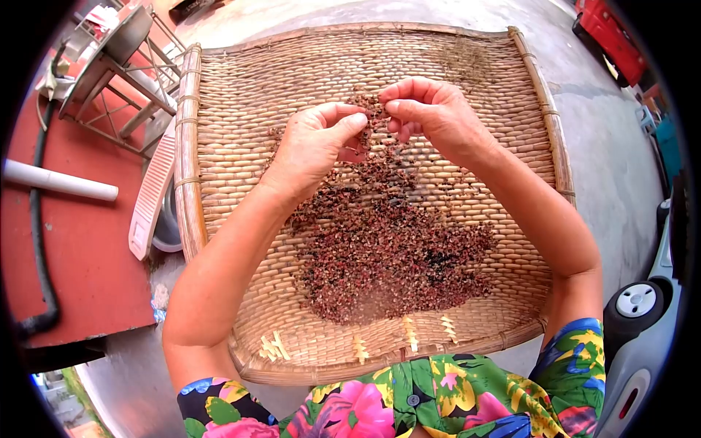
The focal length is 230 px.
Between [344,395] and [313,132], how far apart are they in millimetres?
290

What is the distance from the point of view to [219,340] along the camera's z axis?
0.639 ft

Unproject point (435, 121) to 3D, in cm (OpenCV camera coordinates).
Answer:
(7.9, -9.3, 16.9)

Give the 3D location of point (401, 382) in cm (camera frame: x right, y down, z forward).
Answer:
(6.6, 18.2, 21.3)

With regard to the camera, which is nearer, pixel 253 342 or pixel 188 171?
pixel 188 171

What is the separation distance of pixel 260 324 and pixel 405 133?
331 millimetres

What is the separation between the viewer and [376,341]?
311mm

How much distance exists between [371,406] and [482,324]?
0.795ft

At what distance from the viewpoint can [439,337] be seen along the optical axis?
0.950 ft

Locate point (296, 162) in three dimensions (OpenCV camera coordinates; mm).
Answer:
(-40, -54, 179)

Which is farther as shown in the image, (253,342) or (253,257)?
(253,342)

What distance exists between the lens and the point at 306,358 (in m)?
0.317

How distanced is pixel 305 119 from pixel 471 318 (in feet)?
1.272

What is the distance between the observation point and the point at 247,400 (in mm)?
166

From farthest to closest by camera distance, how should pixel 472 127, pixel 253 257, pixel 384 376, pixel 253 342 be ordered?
pixel 253 342, pixel 384 376, pixel 253 257, pixel 472 127

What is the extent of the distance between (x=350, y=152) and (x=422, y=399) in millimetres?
295

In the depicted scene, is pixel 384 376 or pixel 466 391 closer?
pixel 466 391

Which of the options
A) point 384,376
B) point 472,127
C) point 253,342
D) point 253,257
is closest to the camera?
point 472,127

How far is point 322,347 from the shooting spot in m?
0.336

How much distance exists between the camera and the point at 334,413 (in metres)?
0.186

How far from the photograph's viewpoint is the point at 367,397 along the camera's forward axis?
19.7 centimetres

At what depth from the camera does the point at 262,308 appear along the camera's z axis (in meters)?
0.319

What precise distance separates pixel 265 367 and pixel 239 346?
1.96 inches
